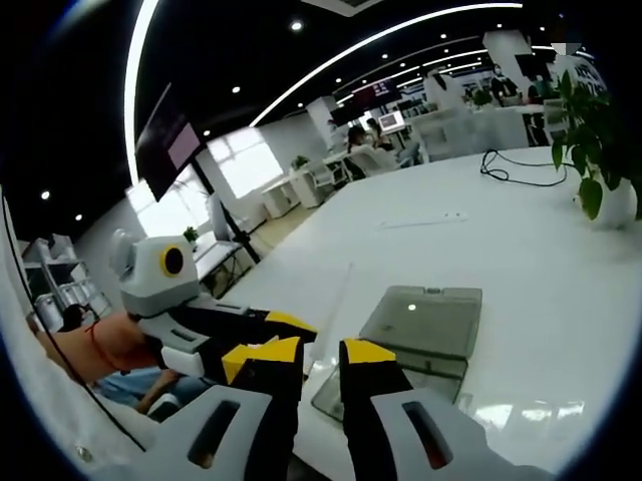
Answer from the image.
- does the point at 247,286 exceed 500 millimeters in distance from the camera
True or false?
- true
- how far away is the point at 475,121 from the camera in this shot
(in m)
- 0.725 meters
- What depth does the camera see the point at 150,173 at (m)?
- 0.811 meters
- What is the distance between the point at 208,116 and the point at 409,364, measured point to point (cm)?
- 514.5 centimeters
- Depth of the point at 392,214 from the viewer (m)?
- 0.644 meters
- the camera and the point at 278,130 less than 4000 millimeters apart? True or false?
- false
